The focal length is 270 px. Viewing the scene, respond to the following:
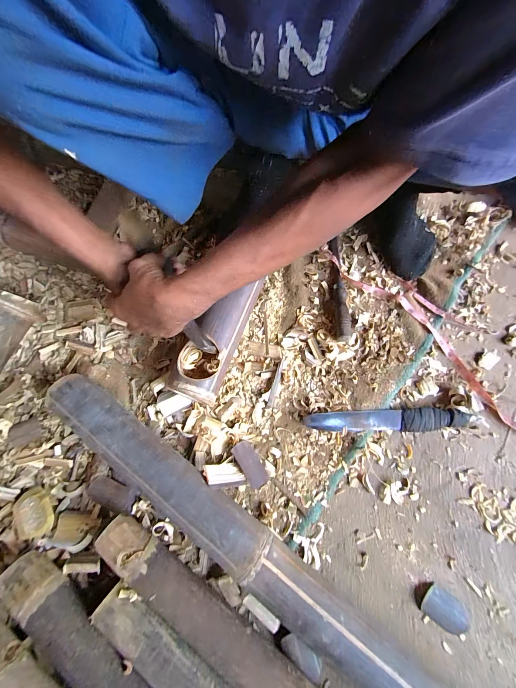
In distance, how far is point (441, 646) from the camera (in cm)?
36.9

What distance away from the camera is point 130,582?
34.9cm

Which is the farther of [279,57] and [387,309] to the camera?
[387,309]

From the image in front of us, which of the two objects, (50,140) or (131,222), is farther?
(131,222)

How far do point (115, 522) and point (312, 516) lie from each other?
11.11 inches

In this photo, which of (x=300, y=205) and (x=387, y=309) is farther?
(x=387, y=309)

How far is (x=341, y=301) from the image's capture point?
1.616 ft

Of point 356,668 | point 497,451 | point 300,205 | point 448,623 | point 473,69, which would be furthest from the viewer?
point 497,451

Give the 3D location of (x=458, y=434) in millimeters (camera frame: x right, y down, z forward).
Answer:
(324, 147, 442)

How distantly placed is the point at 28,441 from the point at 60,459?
0.065 metres

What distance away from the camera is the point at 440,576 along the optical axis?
391 mm

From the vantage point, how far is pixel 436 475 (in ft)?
1.413

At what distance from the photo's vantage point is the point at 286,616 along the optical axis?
12.93 inches

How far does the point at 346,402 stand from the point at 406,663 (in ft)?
1.018

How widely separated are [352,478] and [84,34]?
1.756 feet

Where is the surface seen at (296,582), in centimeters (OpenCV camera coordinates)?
(4.8, 29.6, 34.0)

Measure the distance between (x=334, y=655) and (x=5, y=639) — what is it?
1.268 feet

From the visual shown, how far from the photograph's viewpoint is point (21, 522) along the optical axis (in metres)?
0.400

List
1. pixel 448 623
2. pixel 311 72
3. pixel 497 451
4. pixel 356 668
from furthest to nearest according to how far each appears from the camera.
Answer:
1. pixel 497 451
2. pixel 448 623
3. pixel 356 668
4. pixel 311 72

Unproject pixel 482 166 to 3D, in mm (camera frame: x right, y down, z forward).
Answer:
(159, -125, 193)

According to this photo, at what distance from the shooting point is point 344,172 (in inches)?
9.42

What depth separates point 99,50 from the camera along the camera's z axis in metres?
0.159

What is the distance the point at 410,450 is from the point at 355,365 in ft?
0.518
